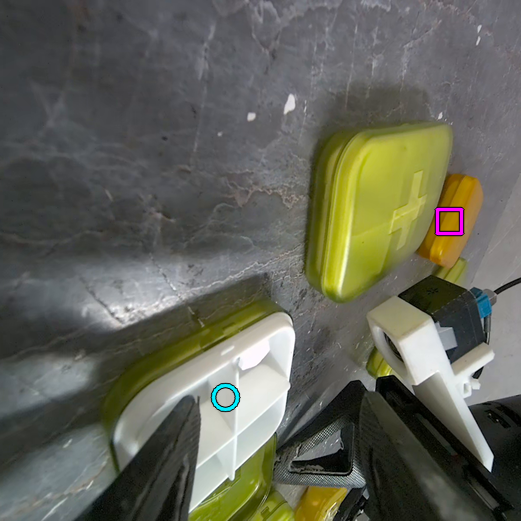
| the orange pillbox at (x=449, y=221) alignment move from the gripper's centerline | right: 0.134 m and up: 0.002 m |
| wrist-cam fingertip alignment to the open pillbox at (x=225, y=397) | left: 0.018 m and up: 0.003 m |
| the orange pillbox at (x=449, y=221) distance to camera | 0.230 m |
